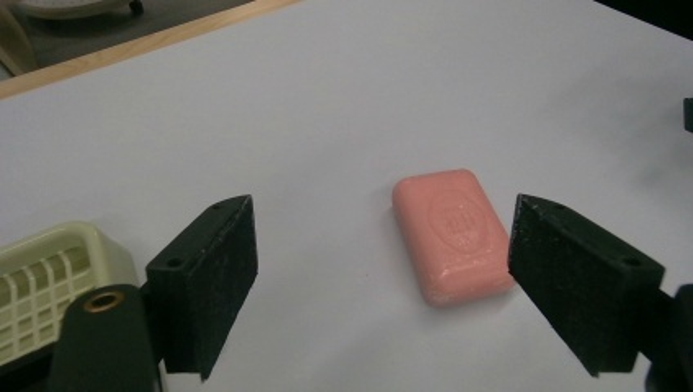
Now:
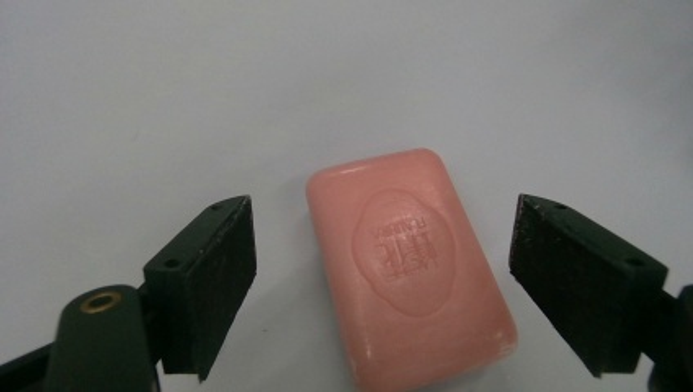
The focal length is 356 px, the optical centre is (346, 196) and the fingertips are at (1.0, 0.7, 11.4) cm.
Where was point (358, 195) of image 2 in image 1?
[429, 191]
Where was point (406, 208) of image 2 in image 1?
[458, 199]
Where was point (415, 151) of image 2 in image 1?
[460, 169]
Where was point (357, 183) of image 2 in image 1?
[428, 185]
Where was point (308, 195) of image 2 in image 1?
[394, 193]
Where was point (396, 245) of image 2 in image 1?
[452, 218]
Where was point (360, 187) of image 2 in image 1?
[429, 187]
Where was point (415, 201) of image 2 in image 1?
[463, 196]
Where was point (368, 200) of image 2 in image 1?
[435, 194]
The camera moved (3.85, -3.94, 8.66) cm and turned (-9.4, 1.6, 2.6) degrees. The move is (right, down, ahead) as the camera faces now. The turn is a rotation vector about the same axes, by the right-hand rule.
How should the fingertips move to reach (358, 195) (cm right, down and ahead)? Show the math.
Same point in image 1: (429, 191)
Lens distortion: small
Corrected for the turn = (429, 191) rotated by (9.4, -1.6, -2.6) degrees = (418, 129)
Disparity in y = 129 - 195 = -66 px
Pixels from centre = 129 - 196 = -67 px
Depth = (focal length * move down - pixels from centre * move ahead) / disparity = (356 * (-3.94) - (-67) * 8.66) / (-66) = (-1402.64 - (-580.22)) / (-66) = -822.42 / (-66) = 12.5 cm
Right of the camera = (x - centre x) * depth / focal length = (358 - 346) * 12.5 / 356 = 0.4 cm
Down from the camera = (y - centre y) * depth / focal length = (195 - 196) * 12.5 / 356 = 0.0 cm
From the fingertips = (right, down, depth) - fingertips = (0.4, 0.0, 12.5) - (1.0, 0.7, 11.4) = (-0.6, -0.7, 1.1) cm
Would the fingertips close on that exact spot? maybe
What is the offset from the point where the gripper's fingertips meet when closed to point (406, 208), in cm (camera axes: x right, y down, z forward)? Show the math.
Same point in image 1: (458, 199)
Lens distortion: small
Corrected for the turn = (458, 199) rotated by (9.4, -1.6, -2.6) degrees = (447, 135)
Disparity in y = 135 - 208 = -73 px
Pixels from centre = 135 - 196 = -61 px
Depth = (focal length * move down - pixels from centre * move ahead) / disparity = (356 * (-3.94) - (-61) * 8.66) / (-73) = (-1402.64 - (-528.26)) / (-73) = -874.38 / (-73) = 12.0 cm
Right of the camera = (x - centre x) * depth / focal length = (406 - 346) * 12.0 / 356 = 2.0 cm
Down from the camera = (y - centre y) * depth / focal length = (208 - 196) * 12.0 / 356 = 0.4 cm
From the fingertips = (right, down, depth) - fingertips = (2.0, 0.4, 12.0) - (1.0, 0.7, 11.4) = (1.0, -0.3, 0.6) cm
Would the fingertips close on that exact spot? maybe
